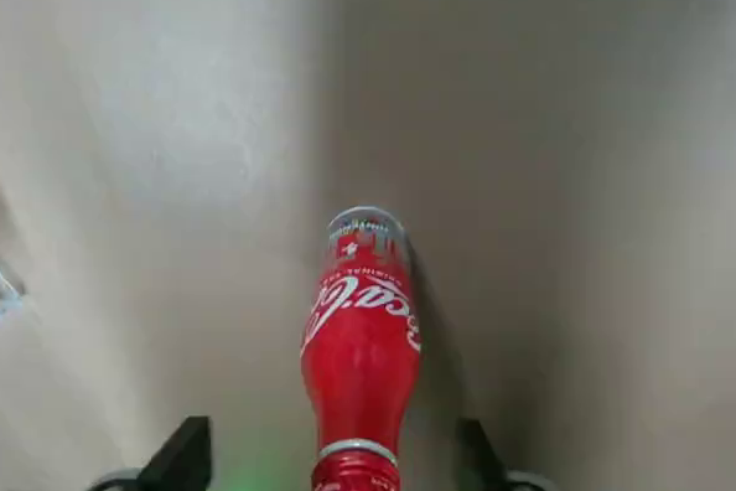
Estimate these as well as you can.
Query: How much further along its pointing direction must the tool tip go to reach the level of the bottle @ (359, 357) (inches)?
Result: 1.3
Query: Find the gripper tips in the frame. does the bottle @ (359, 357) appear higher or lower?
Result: higher
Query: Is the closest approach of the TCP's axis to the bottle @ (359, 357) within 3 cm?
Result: yes
